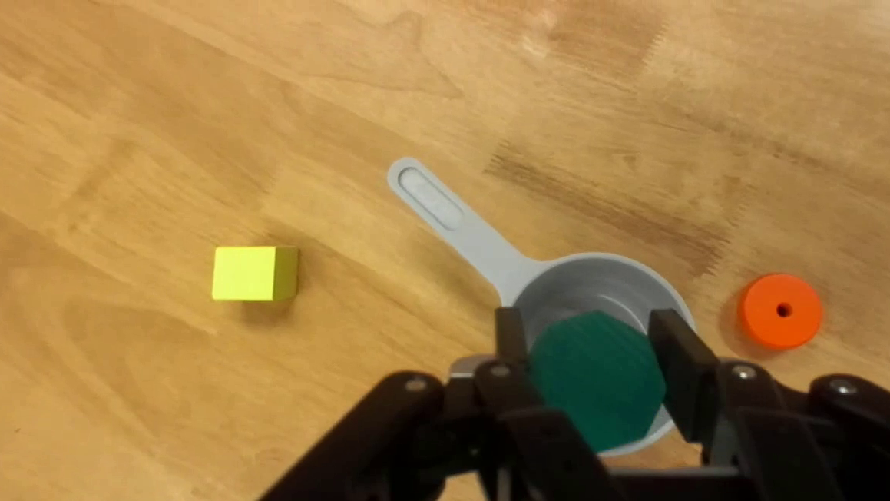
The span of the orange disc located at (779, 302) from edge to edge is 1.5 inches.
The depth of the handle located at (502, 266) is 9.6 inches.
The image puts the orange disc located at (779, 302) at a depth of 10.6 inches.
